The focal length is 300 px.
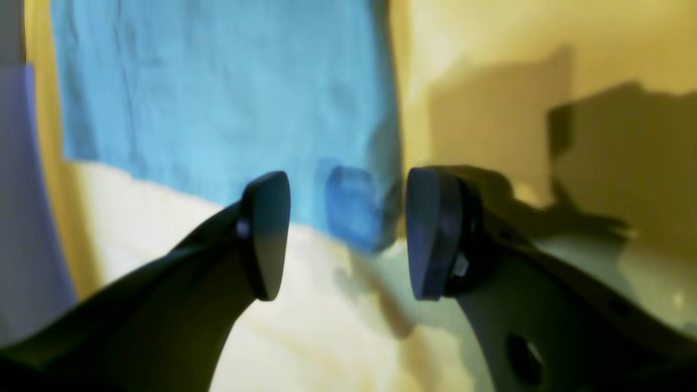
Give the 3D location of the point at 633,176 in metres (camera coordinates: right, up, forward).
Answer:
(0.081, 0.007, 0.084)

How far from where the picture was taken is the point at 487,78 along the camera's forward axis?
9.8cm

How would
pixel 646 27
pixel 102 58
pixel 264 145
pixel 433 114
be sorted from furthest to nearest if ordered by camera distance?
pixel 102 58, pixel 264 145, pixel 433 114, pixel 646 27

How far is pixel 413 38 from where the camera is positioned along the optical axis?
107 mm

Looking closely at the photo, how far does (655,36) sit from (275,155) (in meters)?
0.15

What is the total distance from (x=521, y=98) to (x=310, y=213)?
0.11 metres

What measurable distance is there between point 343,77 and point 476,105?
0.06m

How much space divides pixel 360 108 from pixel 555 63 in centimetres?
6.8

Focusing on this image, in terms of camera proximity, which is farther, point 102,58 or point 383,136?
point 102,58

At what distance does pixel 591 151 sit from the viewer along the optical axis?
3.47 inches

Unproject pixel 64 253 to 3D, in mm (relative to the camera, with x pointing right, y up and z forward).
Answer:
(-380, -72, 382)

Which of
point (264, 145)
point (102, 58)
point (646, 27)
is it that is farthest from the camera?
point (102, 58)

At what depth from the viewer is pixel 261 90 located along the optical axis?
0.500ft

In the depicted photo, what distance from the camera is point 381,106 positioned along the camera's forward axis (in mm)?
120

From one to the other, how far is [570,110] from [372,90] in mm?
68

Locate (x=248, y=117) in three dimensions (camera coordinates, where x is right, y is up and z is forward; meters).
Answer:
(-0.059, 0.045, 0.164)

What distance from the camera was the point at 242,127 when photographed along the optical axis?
0.553 feet

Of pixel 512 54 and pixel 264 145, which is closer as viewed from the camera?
pixel 512 54

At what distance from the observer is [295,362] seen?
0.655 feet

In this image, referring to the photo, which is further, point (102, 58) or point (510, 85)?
point (102, 58)

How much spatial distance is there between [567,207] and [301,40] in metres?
0.12

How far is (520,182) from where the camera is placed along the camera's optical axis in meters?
0.10

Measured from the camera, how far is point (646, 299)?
0.09 m
